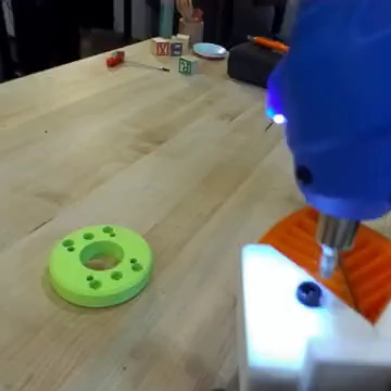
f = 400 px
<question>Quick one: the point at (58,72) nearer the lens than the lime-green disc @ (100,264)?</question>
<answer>nope</answer>
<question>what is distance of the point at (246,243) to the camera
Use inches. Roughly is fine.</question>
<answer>approximately 17 inches</answer>
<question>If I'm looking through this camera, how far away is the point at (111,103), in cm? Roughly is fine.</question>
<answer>approximately 68 centimetres</answer>
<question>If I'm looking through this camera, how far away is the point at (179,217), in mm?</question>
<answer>approximately 450 millimetres</answer>
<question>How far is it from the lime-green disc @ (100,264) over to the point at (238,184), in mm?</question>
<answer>approximately 220 millimetres</answer>
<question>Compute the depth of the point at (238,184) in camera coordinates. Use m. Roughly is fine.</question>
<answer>approximately 0.52 metres</answer>
